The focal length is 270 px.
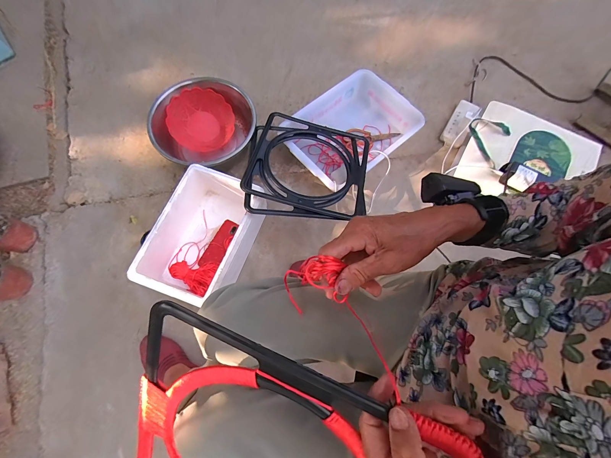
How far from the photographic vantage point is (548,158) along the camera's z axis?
827mm

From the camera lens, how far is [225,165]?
0.908 meters

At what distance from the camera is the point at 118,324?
72.7 cm

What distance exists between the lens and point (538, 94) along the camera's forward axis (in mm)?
1010

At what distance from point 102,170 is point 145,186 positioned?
159 mm

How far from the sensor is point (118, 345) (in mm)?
712

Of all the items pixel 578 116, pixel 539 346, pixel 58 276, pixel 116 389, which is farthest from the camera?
pixel 578 116

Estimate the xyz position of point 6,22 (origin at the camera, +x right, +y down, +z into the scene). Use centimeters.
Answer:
(-123.9, -85.6, 113.0)

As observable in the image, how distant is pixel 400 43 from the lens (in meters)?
1.138

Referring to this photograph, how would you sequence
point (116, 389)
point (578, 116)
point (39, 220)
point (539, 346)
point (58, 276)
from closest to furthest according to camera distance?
point (539, 346), point (116, 389), point (58, 276), point (39, 220), point (578, 116)

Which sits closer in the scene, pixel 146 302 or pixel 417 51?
pixel 146 302

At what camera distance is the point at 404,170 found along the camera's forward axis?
92.6 cm

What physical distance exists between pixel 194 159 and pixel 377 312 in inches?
30.97

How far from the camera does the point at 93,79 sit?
103.1 cm

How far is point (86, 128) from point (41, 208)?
0.306 m

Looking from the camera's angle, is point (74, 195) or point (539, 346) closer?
point (539, 346)

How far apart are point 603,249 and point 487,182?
2.247 ft

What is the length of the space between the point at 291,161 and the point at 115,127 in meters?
0.633

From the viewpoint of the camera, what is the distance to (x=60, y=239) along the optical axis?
0.815 metres

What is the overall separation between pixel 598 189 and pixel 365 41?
1147mm

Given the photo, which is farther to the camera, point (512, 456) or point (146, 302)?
point (146, 302)

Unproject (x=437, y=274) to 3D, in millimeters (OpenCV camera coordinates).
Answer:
(184, 63, 382)

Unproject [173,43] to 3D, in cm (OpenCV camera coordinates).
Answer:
(-52.4, -73.5, 107.8)
